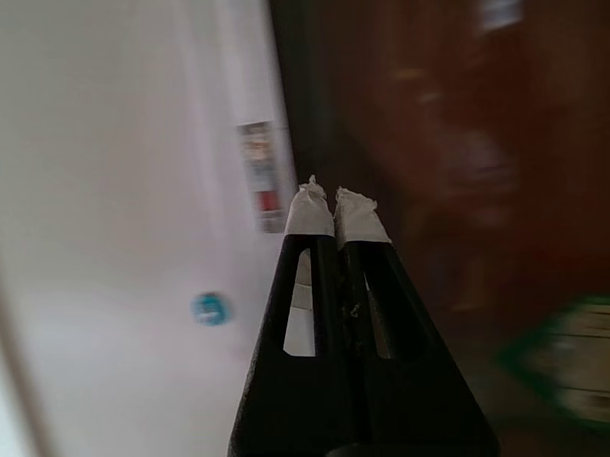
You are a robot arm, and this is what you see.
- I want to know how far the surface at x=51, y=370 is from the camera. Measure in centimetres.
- around 91cm
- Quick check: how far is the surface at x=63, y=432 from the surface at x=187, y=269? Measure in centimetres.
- around 51cm
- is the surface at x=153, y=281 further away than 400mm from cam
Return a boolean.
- true
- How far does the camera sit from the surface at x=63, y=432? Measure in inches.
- around 38in
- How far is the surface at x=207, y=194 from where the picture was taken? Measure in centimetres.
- around 68cm
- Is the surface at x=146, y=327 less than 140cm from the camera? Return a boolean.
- true
